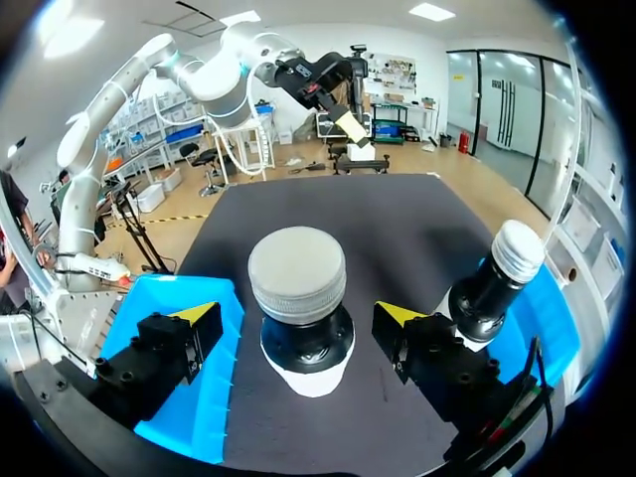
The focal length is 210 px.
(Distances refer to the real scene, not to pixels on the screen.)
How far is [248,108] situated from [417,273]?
0.470 meters

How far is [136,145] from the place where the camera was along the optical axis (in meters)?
2.294

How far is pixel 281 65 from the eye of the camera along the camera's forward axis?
0.821 ft

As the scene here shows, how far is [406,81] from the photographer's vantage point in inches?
126.01

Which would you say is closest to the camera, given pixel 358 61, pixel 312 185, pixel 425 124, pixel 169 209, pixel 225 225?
pixel 225 225

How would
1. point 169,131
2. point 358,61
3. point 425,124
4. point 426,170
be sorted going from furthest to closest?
point 425,124
point 169,131
point 426,170
point 358,61

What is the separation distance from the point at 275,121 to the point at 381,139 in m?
2.055

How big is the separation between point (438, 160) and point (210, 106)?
11.382 feet

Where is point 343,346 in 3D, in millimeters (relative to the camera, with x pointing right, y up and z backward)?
(21, -64, -105)

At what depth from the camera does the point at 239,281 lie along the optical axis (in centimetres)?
32.1

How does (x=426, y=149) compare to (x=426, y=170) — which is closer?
(x=426, y=170)

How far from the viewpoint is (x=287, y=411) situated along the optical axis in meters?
0.166

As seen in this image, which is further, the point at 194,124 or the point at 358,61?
the point at 194,124

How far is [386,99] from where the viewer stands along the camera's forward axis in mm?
3456

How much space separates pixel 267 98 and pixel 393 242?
4.120 metres

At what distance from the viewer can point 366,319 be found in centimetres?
25.6

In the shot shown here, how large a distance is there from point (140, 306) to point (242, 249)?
215mm

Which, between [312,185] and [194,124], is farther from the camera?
[194,124]

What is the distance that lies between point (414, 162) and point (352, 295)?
9.966 feet

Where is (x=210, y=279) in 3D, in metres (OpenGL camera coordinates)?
(-0.118, -0.058, -0.234)

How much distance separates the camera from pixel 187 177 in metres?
2.845

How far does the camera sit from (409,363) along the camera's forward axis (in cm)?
6.2

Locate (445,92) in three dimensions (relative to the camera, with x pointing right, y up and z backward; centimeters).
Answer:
(319.0, 320.8, -321.3)
